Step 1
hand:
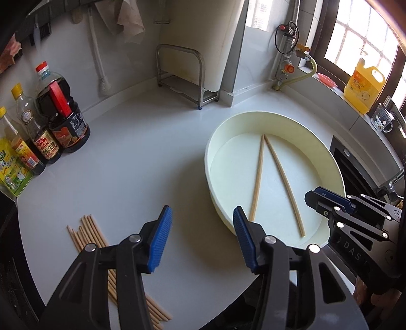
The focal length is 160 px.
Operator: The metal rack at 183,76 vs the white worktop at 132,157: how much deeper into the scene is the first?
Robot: Approximately 70 mm.
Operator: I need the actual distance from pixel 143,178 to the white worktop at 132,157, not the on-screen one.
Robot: Approximately 61 mm.
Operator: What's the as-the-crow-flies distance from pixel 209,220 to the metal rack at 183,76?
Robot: Approximately 385 mm.
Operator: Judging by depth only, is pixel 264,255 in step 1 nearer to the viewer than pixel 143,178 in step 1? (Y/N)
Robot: Y.
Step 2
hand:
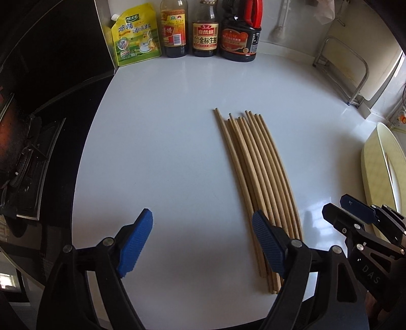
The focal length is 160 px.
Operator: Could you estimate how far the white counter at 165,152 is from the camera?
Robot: Approximately 199 mm.
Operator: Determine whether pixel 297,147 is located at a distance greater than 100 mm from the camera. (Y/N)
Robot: Y.
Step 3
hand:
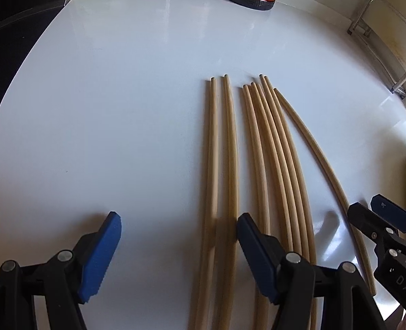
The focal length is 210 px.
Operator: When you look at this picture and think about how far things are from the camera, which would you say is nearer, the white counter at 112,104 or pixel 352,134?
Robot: The white counter at 112,104.
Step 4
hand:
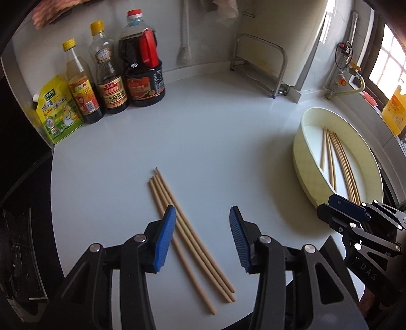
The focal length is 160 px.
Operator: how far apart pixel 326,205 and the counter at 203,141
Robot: Approximately 245 mm.
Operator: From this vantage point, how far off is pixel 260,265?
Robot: Approximately 64 mm.
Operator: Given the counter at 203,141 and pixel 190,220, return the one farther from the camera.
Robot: The counter at 203,141.
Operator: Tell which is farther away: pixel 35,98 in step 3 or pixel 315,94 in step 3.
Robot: Pixel 315,94 in step 3.
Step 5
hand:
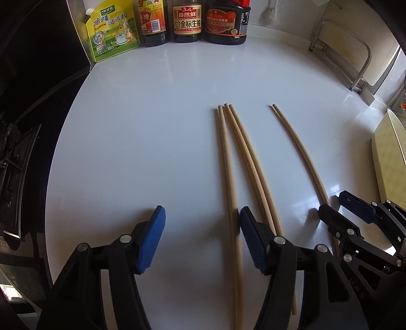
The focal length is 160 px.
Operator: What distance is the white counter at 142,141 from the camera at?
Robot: Approximately 153 mm.
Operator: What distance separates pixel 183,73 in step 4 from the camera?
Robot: Approximately 434 mm.
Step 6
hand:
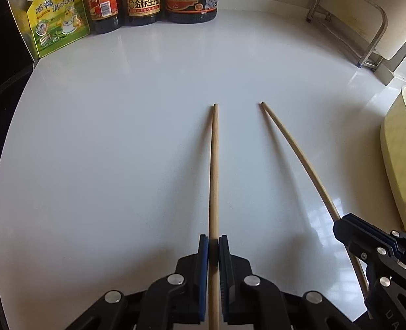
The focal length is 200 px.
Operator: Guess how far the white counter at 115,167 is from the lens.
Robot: Approximately 171 mm.
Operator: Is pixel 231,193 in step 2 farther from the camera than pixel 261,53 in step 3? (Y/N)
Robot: N.
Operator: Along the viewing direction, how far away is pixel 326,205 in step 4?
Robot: Approximately 120 mm.
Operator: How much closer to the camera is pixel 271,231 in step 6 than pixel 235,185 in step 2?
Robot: 30 mm.
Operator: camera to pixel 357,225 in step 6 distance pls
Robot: Approximately 111 mm.
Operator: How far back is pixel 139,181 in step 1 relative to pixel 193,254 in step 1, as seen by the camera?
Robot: Approximately 64 mm.
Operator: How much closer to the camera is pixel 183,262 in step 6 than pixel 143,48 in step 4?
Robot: 154 mm.
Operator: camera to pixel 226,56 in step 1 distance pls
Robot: Approximately 280 mm.
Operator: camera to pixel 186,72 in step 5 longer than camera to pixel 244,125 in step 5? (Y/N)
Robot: Y.
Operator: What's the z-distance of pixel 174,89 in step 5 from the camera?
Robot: Approximately 187 mm.
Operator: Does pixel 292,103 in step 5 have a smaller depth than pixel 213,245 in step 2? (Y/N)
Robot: N.
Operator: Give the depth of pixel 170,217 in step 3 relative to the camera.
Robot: Approximately 127 mm.
